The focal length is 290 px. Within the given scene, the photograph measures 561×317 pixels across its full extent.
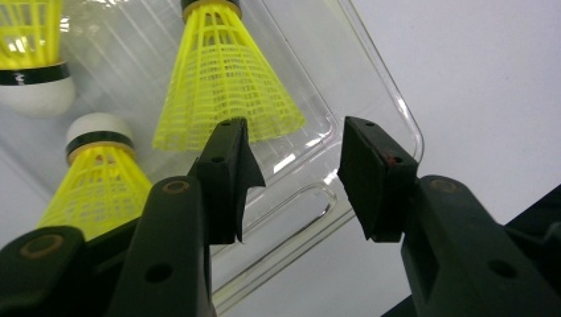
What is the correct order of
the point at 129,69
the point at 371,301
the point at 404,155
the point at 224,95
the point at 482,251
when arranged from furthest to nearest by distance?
the point at 371,301, the point at 129,69, the point at 224,95, the point at 404,155, the point at 482,251

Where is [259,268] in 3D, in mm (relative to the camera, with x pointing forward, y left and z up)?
(183, 13, -70)

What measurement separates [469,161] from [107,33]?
231 mm

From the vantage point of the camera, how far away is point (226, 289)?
18.1 cm

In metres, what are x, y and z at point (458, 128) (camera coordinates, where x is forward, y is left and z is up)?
(0.189, -0.118, 0.020)

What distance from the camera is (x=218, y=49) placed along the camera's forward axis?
0.125 meters

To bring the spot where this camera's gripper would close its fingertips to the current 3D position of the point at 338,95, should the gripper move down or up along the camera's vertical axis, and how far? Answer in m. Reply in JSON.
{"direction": "up", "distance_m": 0.032}

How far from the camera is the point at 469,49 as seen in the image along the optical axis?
179mm

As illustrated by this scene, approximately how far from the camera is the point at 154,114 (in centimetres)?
15.1

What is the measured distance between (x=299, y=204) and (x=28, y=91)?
14.1 centimetres

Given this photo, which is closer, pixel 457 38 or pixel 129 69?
pixel 129 69

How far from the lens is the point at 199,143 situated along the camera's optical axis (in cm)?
11.9

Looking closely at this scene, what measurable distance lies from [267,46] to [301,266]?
137 mm

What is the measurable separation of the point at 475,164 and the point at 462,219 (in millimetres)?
164

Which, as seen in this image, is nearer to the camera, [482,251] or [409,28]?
[482,251]

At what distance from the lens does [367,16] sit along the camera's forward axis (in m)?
0.162

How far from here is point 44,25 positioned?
0.112m

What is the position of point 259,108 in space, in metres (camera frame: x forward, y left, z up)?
(0.129, 0.009, 0.022)

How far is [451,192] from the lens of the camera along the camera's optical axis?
0.075m

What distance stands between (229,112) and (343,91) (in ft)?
0.259

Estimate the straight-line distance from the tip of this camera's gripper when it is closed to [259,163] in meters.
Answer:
0.063

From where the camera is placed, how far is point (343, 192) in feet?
0.600

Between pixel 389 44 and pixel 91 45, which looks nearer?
pixel 91 45

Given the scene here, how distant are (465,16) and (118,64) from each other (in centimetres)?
20.0

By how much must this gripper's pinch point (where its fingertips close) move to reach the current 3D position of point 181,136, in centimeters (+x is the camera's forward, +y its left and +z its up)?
(1.2, 4.6, 0.5)

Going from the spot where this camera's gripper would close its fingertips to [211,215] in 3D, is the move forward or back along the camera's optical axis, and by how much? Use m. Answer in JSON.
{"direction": "back", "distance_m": 0.025}

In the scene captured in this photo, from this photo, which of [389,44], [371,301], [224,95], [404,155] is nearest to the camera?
[404,155]
